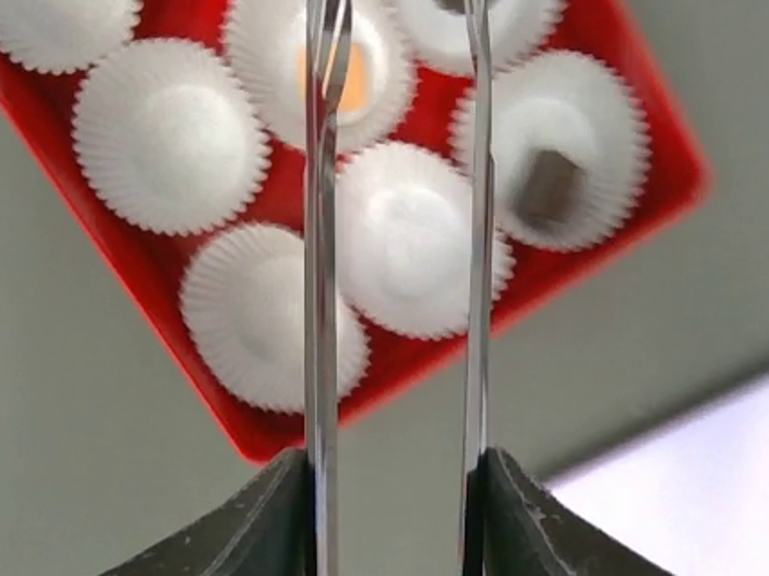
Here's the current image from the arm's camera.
In this image, is the box at pixel [260, 434] less than 6 centimetres from the tips of the fingers?
Answer:
No
